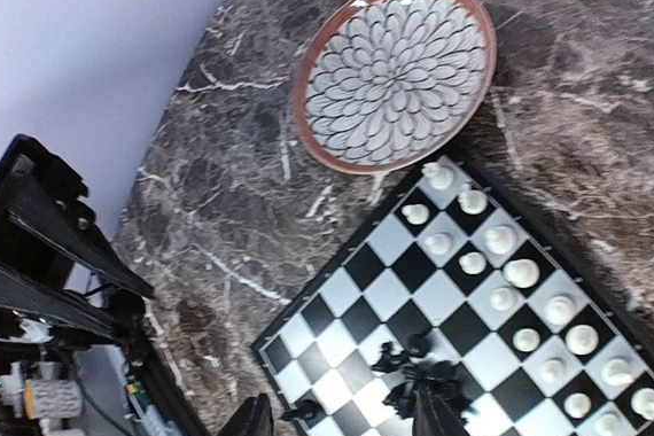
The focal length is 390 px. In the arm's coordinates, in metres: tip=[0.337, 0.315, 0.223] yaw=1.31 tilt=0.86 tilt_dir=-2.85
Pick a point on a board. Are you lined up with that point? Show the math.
Board: pixel (364, 296)
Where the gripper would land if it went straight down: (489, 347)
Offset right in the image ≈ -0.104 m
Offset up in the image ≈ 0.044 m
Image right, in the arm's axes = (cos(yaw), sin(yaw)) = (cos(1.31), sin(1.31)) = (0.258, 0.966)
Image up, in the arm's axes = (-sin(yaw), cos(yaw)) = (-0.966, 0.258)
Move = offset right * image right + offset up * image up = -0.104 * (0.258, 0.966) + 0.044 * (-0.966, 0.258) = (-0.069, -0.089) m
New position = tip + move = (0.337, 0.315) + (-0.069, -0.089) = (0.268, 0.226) m
Distance to move = sqrt((-0.069)^2 + (-0.089)^2) = 0.113 m
Lined up (within 0.02 m)? 0.113 >= 0.02, so no
